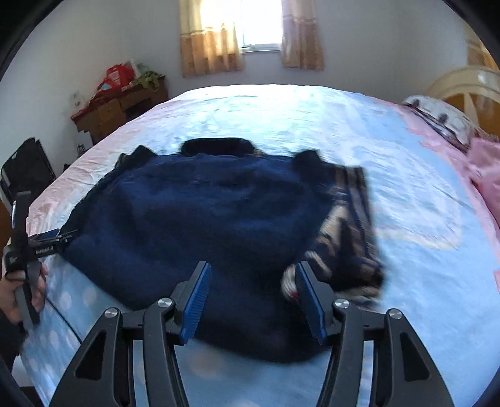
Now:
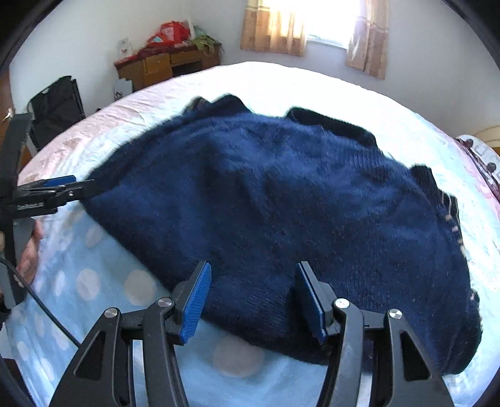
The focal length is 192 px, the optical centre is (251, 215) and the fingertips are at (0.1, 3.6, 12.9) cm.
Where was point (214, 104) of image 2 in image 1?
[129, 158]
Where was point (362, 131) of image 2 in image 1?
[238, 141]
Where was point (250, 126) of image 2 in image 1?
[148, 170]
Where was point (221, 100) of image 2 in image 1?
[135, 152]
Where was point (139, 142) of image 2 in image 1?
[85, 201]
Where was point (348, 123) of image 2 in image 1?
[226, 140]
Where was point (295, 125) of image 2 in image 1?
[183, 158]
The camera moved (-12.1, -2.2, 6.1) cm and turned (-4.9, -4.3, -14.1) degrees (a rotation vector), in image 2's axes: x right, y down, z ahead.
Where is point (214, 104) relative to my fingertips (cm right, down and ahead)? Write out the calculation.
Match in image 1: (129, 158)
Lens distortion: too large to triangulate
Depth by eye ≈ 25.3 cm
Right of the camera ≈ -5.7 cm
Down from the camera ≈ -16.7 cm
Offset = (right, down, depth) − fingertips = (-5.7, -16.7, 25.3) − (0.1, 3.6, 12.9) = (-5.8, -20.3, 12.4) cm
Between the fingers? no
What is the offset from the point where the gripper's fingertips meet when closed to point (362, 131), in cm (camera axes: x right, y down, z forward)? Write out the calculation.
Match in image 1: (238, 141)
Lens distortion: too large to triangulate
Depth by eye ≈ 21.1 cm
Right of the camera ≈ 15.1 cm
Down from the camera ≈ -11.4 cm
Offset = (right, down, depth) − fingertips = (15.1, -11.4, 21.1) − (0.1, 3.6, 12.9) = (15.0, -15.0, 8.2) cm
Between the fingers? no
